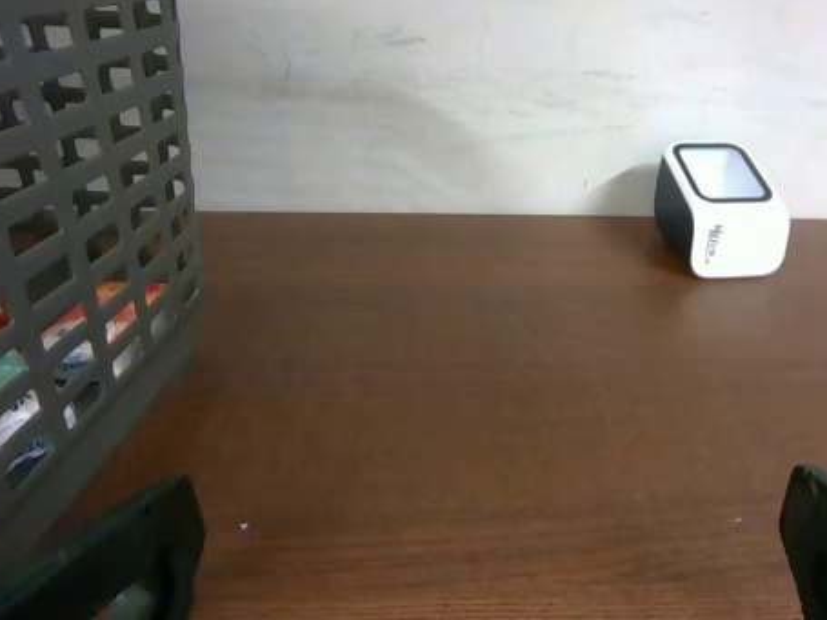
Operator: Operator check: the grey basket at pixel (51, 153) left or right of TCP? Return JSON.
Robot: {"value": "left"}
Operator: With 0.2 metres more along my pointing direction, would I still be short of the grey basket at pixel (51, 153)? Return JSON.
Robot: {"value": false}
